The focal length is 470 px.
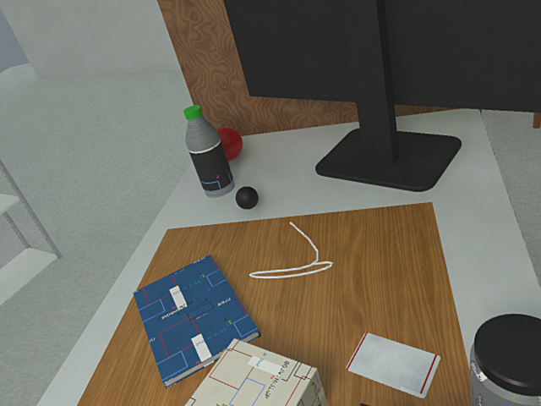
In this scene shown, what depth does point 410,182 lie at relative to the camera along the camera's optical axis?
2.451 feet

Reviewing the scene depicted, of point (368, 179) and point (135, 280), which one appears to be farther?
point (368, 179)

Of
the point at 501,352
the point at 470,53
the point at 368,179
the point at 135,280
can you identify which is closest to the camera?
the point at 501,352

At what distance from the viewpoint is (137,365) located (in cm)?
58.2

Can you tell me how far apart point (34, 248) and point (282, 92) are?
1674mm

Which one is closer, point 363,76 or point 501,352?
point 501,352

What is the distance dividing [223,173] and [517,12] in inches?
20.09

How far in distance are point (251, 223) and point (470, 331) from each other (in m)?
0.377

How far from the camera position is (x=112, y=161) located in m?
2.684

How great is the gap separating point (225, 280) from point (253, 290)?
0.143 ft

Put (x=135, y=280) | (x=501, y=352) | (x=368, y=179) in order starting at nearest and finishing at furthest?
(x=501, y=352) → (x=135, y=280) → (x=368, y=179)

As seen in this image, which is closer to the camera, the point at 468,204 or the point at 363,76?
the point at 468,204

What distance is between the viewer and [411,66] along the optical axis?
27.89 inches

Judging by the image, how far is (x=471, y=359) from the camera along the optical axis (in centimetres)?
39.9

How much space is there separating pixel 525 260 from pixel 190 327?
1.390 feet

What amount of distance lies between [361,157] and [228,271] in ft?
1.081

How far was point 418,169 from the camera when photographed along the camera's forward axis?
77.1cm

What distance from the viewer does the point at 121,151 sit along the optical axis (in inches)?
109.23

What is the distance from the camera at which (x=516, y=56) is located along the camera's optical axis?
0.614m

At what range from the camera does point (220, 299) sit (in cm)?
62.9

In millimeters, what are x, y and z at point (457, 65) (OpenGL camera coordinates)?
(266, 195, -666)

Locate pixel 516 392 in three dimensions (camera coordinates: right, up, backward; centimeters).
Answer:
(18.8, -14.5, -36.0)

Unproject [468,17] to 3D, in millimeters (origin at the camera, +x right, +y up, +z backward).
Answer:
(262, 246, -621)
